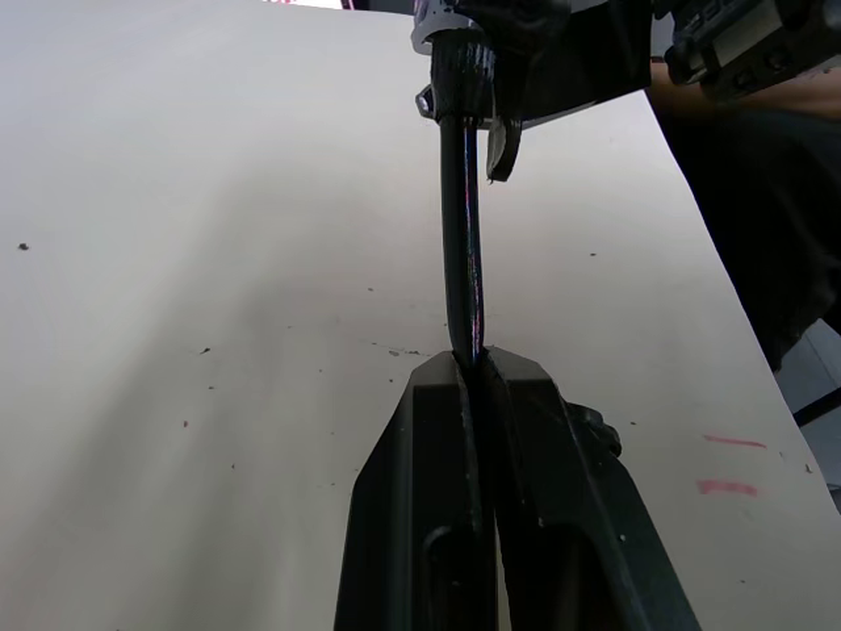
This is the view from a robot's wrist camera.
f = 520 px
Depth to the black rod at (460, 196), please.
Maybe 9.4 centimeters.
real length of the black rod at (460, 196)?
Somewhere around 4.7 centimeters.
